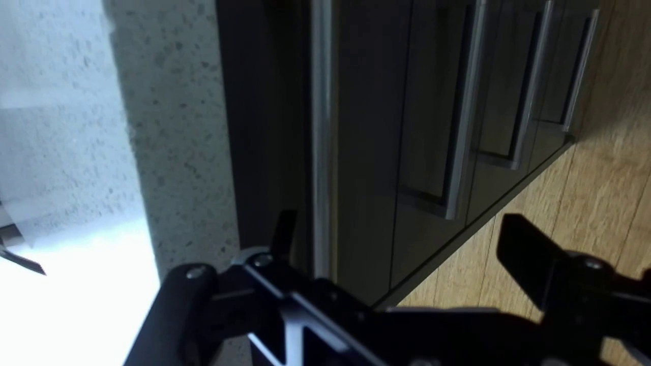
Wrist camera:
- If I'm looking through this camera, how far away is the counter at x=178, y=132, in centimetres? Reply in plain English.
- The counter at x=178, y=132 sits 12.9 centimetres from the camera.
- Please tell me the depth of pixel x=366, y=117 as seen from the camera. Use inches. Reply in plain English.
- Relative to the camera, pixel x=366, y=117 sits at a depth of 9.0 inches.
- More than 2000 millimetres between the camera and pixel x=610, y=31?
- No
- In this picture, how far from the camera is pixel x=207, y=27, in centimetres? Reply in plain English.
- The depth of pixel x=207, y=27 is 12.7 centimetres.
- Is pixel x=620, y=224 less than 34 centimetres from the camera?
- No
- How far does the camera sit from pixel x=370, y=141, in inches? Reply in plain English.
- The depth of pixel x=370, y=141 is 9.4 inches.
